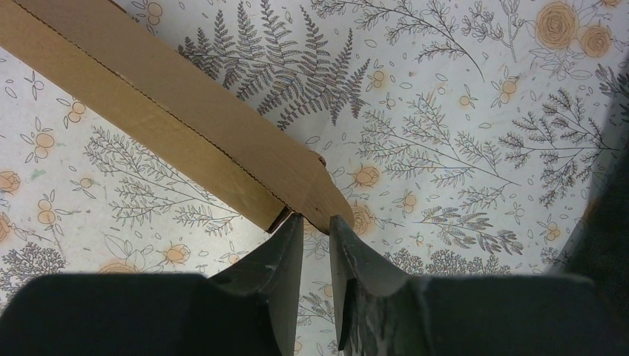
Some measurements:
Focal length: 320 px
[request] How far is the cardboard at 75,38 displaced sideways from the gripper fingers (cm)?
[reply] Left: 10.4 centimeters
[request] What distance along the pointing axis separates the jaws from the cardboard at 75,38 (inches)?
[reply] Around 2.1 inches
